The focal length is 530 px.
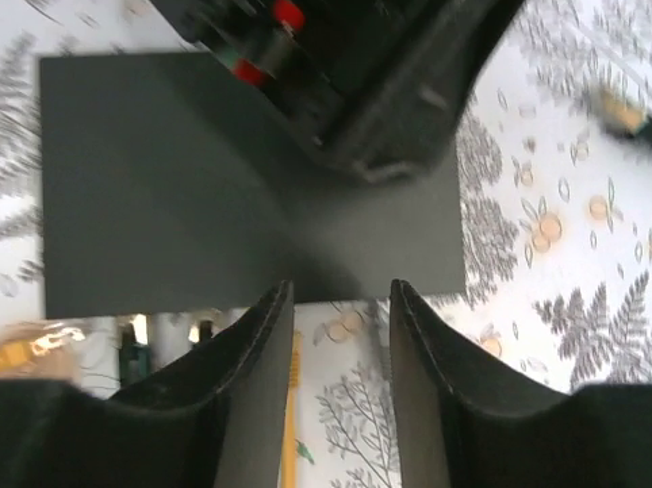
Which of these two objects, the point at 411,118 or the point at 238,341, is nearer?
the point at 238,341

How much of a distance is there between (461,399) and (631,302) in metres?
0.199

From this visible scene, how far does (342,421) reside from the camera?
0.740ft

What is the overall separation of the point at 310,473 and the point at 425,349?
15.4cm

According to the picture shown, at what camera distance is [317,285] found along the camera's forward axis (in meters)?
0.202

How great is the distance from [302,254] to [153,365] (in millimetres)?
78

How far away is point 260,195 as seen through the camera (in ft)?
0.660

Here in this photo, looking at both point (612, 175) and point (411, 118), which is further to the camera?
point (612, 175)

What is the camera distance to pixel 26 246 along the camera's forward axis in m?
0.223

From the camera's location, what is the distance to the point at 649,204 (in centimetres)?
23.1

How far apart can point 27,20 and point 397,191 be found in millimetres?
172

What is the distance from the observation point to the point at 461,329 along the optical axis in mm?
228

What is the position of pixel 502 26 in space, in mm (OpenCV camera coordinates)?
(44, -55, 130)

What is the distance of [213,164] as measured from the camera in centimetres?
20.1

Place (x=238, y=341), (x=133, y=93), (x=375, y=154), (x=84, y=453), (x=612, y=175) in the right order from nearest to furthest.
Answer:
(x=84, y=453) → (x=238, y=341) → (x=375, y=154) → (x=133, y=93) → (x=612, y=175)

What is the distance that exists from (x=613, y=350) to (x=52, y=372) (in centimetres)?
23.9

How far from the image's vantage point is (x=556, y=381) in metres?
0.228

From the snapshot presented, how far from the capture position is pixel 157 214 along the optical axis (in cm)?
20.0

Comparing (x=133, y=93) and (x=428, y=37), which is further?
(x=133, y=93)

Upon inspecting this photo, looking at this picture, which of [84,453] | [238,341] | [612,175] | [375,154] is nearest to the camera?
[84,453]

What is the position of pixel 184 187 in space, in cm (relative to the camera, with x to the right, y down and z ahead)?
(-5.3, -2.1, 20.0)

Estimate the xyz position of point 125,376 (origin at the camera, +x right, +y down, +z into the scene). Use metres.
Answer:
(-0.078, 0.051, 0.210)

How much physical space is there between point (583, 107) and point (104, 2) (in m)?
0.214
